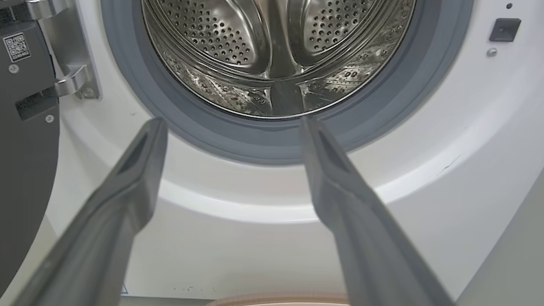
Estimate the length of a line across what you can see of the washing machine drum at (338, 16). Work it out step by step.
True size ~ 33.7 cm
Edge pixels: (106, 16), (468, 16)
Size in pixels = 468 - 106 = 362 px
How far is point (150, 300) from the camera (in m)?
0.583
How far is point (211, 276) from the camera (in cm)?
51.6
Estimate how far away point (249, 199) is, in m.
0.445
